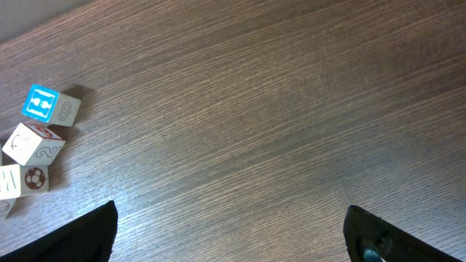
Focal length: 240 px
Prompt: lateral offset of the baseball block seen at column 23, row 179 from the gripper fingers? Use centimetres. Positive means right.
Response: -18.9

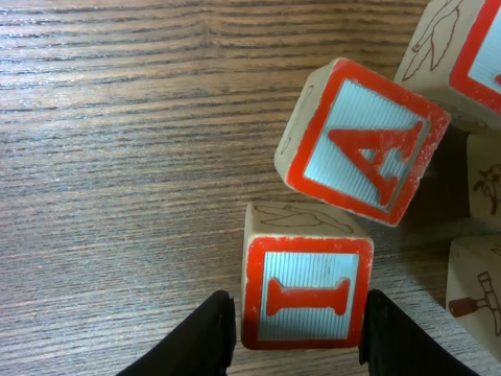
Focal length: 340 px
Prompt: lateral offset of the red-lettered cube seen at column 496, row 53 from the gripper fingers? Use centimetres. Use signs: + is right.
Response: +4.4

